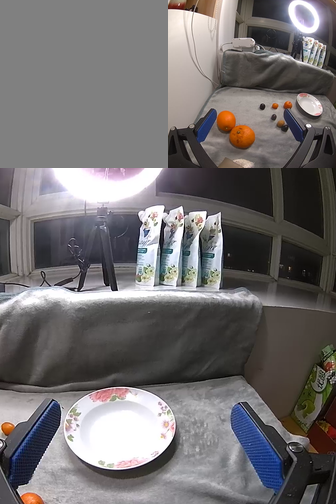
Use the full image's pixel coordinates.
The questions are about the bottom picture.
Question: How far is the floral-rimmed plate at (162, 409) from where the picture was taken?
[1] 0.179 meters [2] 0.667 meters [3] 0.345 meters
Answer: [3] 0.345 meters

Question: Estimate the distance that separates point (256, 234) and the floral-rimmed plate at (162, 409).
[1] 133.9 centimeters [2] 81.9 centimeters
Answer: [1] 133.9 centimeters

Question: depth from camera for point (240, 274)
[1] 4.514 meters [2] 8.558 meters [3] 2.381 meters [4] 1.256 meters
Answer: [4] 1.256 meters

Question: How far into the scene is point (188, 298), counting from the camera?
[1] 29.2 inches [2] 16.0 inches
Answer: [2] 16.0 inches

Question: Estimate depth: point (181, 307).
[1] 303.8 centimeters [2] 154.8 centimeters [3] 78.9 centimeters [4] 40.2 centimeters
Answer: [4] 40.2 centimeters

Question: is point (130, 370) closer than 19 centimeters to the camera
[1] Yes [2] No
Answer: [2] No

